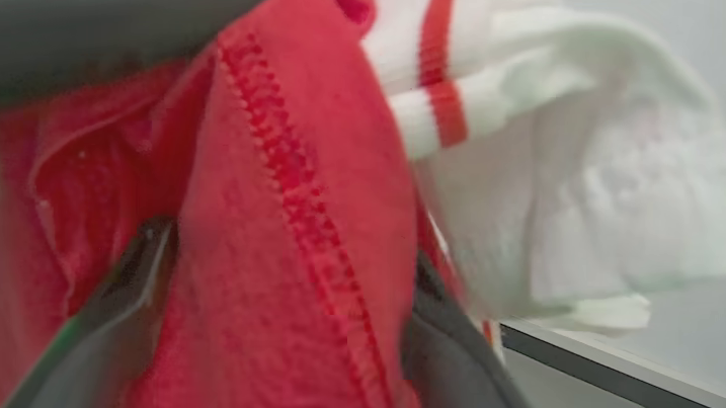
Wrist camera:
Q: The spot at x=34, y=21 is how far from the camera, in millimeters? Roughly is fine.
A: 54
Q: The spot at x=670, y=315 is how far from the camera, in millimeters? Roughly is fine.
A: 643
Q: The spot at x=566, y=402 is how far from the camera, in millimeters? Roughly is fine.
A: 708
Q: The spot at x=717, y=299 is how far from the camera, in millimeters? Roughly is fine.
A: 605
